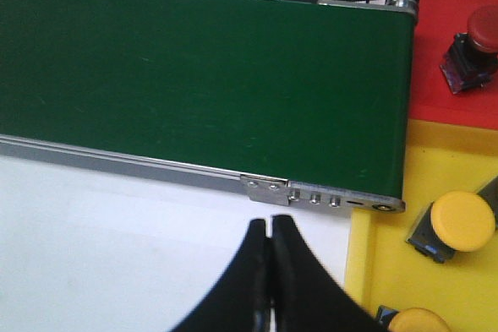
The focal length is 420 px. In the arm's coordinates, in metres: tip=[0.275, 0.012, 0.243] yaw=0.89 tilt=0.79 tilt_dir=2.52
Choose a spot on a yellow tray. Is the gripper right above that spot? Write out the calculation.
Yellow tray: at (485, 291)
Where the gripper would land: (294, 301)
Gap right in the picture ≈ 0.142 m
Gap up in the picture ≈ 0.006 m
Picture right, in the arm's axes = (cos(yaw), sin(yaw)) = (cos(0.89), sin(0.89)) = (0.629, 0.777)
Picture up, in the arm's axes = (-sin(yaw), cos(yaw)) = (-0.777, 0.629)
Move = gap right × picture right + gap up × picture up = 0.142 × (0.629, 0.777) + 0.006 × (-0.777, 0.629) = (0.085, 0.114) m
Goal = tip + move = (0.275, 0.012) + (0.085, 0.114) = (0.360, 0.126) m
Length of the move = √(0.085² + 0.114²) = 0.142 m
Lined up (within 0.02 m)? 0.142 ≥ 0.02, so no
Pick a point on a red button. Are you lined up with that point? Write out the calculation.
Red button: at (495, 27)
Where the gripper would land: (294, 301)
Gap right in the picture ≈ 0.156 m
Gap up in the picture ≈ 0.181 m
Picture right, in the arm's axes = (cos(yaw), sin(yaw)) = (cos(0.89), sin(0.89)) = (0.629, 0.777)
Picture up, in the arm's axes = (-sin(yaw), cos(yaw)) = (-0.777, 0.629)
Move = gap right × picture right + gap up × picture up = 0.156 × (0.629, 0.777) + 0.181 × (-0.777, 0.629) = (-0.043, 0.235) m
Goal = tip + move = (0.275, 0.012) + (-0.043, 0.235) = (0.232, 0.247) m
Length of the move = √((-0.043)² + 0.235²) = 0.239 m
Lined up (within 0.02 m)? 0.239 ≥ 0.02, so no
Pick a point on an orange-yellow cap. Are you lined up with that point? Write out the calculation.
Orange-yellow cap: at (416, 325)
Where the gripper would land: (294, 301)
Gap right in the picture ≈ 0.070 m
Gap up in the picture ≈ -0.018 m
Picture right, in the arm's axes = (cos(yaw), sin(yaw)) = (cos(0.89), sin(0.89)) = (0.629, 0.777)
Picture up, in the arm's axes = (-sin(yaw), cos(yaw)) = (-0.777, 0.629)
Move = gap right × picture right + gap up × picture up = 0.070 × (0.629, 0.777) + (-0.018) × (-0.777, 0.629) = (0.058, 0.043) m
Goal = tip + move = (0.275, 0.012) + (0.058, 0.043) = (0.333, 0.055) m
Length of the move = √(0.058² + 0.043²) = 0.072 m
Lined up (within 0.02 m)? 0.072 ≥ 0.02, so no
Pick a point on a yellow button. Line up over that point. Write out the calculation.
Yellow button: at (462, 221)
Where the gripper would land: (294, 301)
Gap right in the picture ≈ 0.107 m
Gap up in the picture ≈ 0.041 m
Picture right, in the arm's axes = (cos(yaw), sin(yaw)) = (cos(0.89), sin(0.89)) = (0.629, 0.777)
Picture up, in the arm's axes = (-sin(yaw), cos(yaw)) = (-0.777, 0.629)
Move = gap right × picture right + gap up × picture up = 0.107 × (0.629, 0.777) + 0.041 × (-0.777, 0.629) = (0.035, 0.109) m
Goal = tip + move = (0.275, 0.012) + (0.035, 0.109) = (0.310, 0.121) m
Length of the move = √(0.035² + 0.109²) = 0.114 m
Lined up before the move (within 0.02 m)? 0.114 ≥ 0.02, so no
